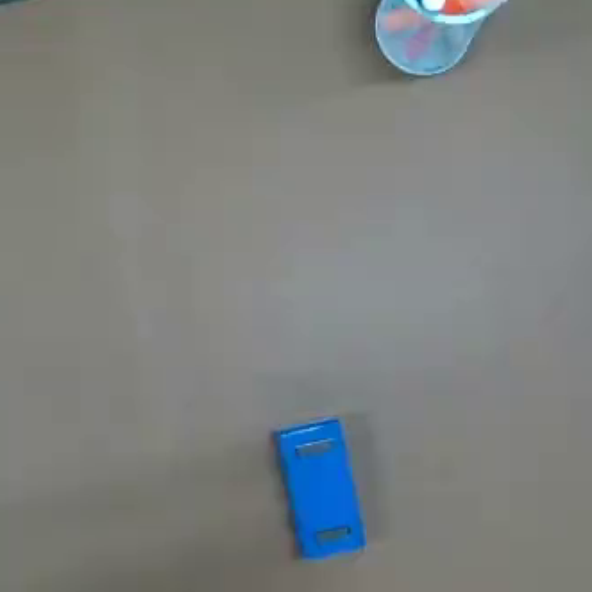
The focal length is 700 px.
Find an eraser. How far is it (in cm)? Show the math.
Pixel: (321, 489)
Edges: (307, 423), (334, 557)
Apparent size = sqrt((334 - 307)**2 + (557 - 423)**2) = 137 px
Real size ~ 11.1 cm
Depth = focal length * real size / apparent size = 700 * 11.1 / 137 = 56.7 cm
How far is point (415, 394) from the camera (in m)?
0.588
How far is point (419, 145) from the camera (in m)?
0.578
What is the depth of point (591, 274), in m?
0.587
